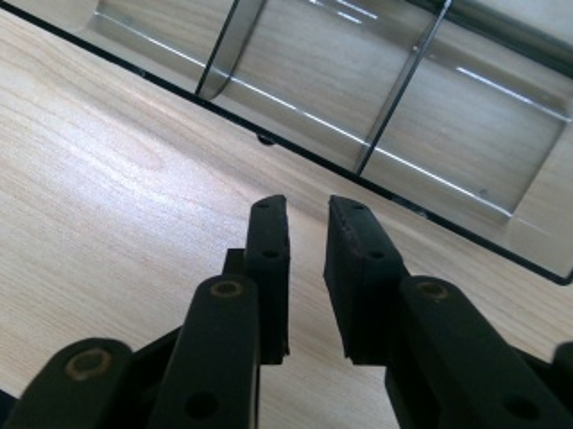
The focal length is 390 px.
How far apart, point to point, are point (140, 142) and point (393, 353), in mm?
Around 129 mm.
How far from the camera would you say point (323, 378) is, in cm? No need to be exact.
Looks like 17 cm.
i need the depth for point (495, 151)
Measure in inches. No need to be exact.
6 in or so.
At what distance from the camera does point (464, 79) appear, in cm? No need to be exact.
Around 14 cm.
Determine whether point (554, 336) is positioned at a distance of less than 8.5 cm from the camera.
no
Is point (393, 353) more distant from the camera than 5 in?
no
